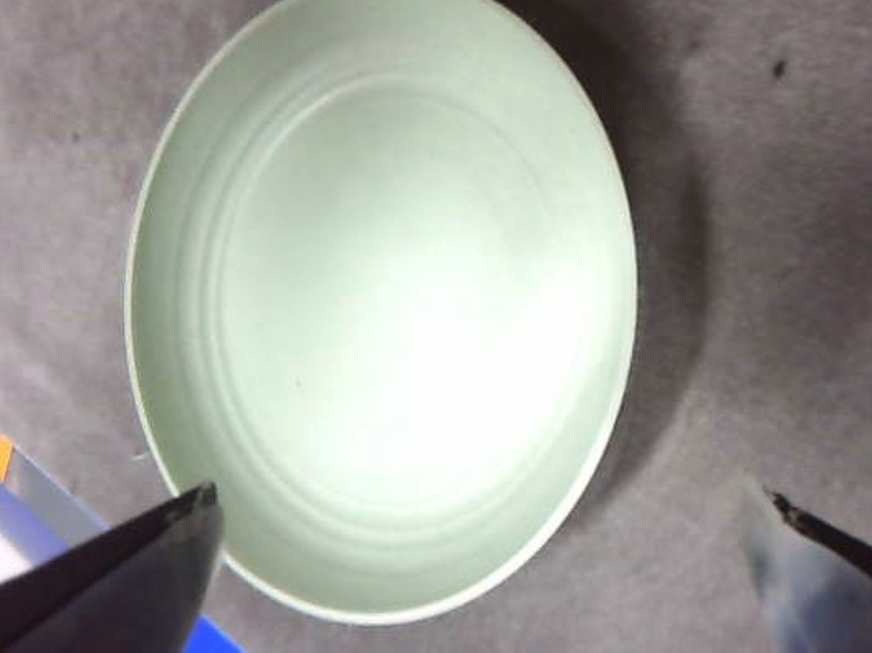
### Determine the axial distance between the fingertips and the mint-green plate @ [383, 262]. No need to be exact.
5 inches

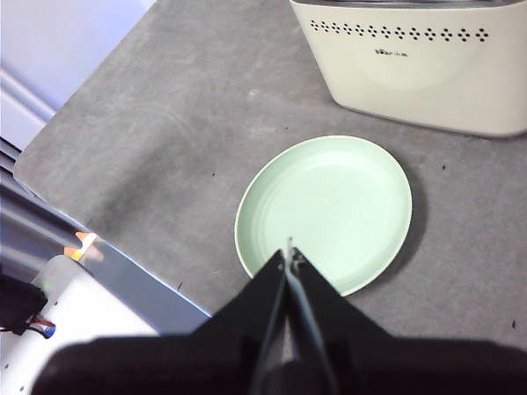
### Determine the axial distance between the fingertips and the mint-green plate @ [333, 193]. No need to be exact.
12 inches

